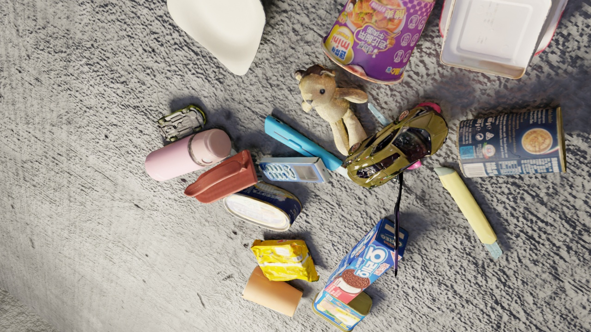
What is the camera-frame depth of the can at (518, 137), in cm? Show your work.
Edges: (457, 145), (565, 139)
True span parallel to the image plane: about 13.0 cm
Apparent span = sqrt((565 - 457)^2 + (145 - 139)^2) = 108 px
Focal length: about 420 px
Distance from the camera = focal length * true span / apparent span = 420 * 13.0 / 108 = 50.6 cm
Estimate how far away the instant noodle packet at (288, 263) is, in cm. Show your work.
Edges: (250, 247), (318, 278)
True span parallel to the image plane: about 15.6 cm
Apparent span = sqrt((318 - 250)^2 + (278 - 247)^2) = 75 px
Distance from the camera = focal length * true span / apparent span = 420 * 15.6 / 75 = 87.4 cm
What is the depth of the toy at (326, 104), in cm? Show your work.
Edges: (298, 69), (361, 141)
True span parallel to the image plane: about 13.7 cm
Apparent span = sqrt((361 - 298)^2 + (141 - 69)^2) = 96 px
Distance from the camera = focal length * true span / apparent span = 420 * 13.7 / 96 = 59.9 cm
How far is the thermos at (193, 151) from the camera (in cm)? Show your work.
Edges: (145, 170), (230, 140)
True span parallel to the image plane: about 17.4 cm
Apparent span = sqrt((230 - 145)^2 + (170 - 140)^2) = 90 px
Distance from the camera = focal length * true span / apparent span = 420 * 17.4 / 90 = 81.2 cm
